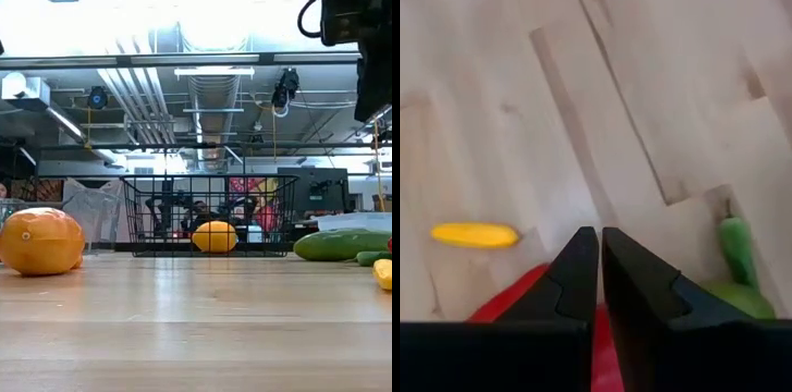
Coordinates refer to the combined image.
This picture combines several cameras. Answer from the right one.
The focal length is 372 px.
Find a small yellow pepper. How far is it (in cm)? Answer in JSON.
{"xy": [473, 234], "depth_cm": 25.3}
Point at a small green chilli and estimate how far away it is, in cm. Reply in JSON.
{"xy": [735, 252], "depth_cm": 22.6}
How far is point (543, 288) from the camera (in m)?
0.070
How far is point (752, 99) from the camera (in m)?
0.242
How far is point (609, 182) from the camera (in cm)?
25.4
